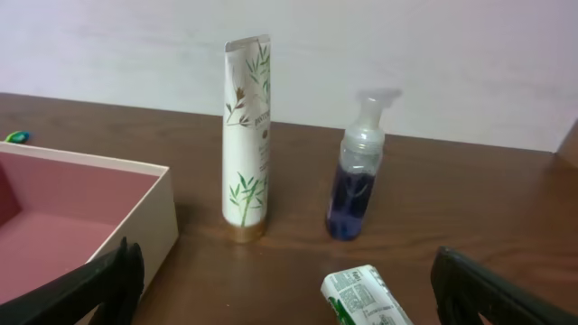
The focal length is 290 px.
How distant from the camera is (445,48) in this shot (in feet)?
1.70

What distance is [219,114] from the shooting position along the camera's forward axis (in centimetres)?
61.5

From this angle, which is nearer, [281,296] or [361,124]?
[281,296]

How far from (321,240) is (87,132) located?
44.5 centimetres

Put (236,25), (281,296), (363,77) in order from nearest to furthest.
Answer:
(281,296) < (236,25) < (363,77)

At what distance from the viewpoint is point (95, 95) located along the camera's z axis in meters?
0.61

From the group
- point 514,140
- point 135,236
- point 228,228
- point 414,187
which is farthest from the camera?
point 514,140

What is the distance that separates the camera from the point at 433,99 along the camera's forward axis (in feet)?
1.87

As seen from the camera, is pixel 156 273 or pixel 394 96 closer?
pixel 156 273

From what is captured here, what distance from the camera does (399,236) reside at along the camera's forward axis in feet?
1.17

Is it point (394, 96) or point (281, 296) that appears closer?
point (281, 296)

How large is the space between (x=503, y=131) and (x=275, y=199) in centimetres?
51.2

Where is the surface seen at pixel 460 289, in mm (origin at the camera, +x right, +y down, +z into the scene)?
(48, 35, 80)

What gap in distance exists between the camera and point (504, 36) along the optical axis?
0.50m

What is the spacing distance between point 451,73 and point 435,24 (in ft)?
0.32

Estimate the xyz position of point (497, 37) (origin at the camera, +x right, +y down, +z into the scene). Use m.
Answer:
(0.366, -0.215, 0.504)

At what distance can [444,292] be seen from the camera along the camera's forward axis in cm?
8.7

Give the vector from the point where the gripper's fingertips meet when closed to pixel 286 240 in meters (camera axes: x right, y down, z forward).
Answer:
(0.001, 0.056, 0.240)

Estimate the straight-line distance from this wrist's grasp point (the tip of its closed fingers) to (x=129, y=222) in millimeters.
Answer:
171

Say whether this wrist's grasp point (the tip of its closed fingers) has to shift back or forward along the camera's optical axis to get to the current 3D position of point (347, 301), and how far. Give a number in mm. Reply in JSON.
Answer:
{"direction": "forward", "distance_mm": 147}

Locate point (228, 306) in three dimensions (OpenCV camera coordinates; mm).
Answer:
(-51, 130, 260)

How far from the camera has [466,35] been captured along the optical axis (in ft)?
1.66

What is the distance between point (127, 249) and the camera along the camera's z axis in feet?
0.29

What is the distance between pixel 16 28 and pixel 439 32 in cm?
78.0

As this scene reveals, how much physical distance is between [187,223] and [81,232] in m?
0.11

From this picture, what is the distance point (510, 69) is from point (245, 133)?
1.782ft

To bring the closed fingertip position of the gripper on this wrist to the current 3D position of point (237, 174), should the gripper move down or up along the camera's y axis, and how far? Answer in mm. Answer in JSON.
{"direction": "up", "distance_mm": 22}
